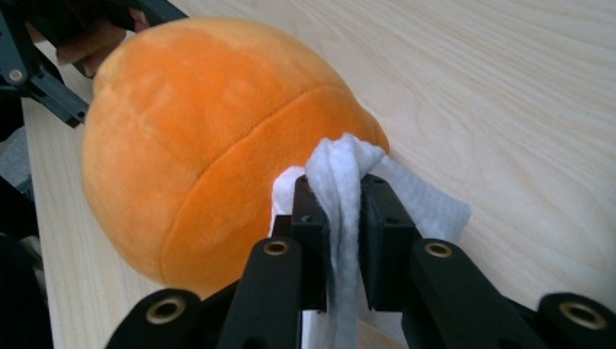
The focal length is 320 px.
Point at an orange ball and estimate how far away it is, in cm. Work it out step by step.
Location: (209, 137)
Edges: (102, 226), (311, 51)
Size in the image = √((311 - 102)² + (226 - 51)²) = 273 px
True size ≈ 10.3 cm
Depth = focal length · true size / size in the image = 320 · 10.3 / 273 = 12.1 cm
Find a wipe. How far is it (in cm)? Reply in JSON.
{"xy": [346, 181], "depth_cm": 8.7}
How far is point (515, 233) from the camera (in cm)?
14.5
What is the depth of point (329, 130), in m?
0.106
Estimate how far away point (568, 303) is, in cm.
5.5
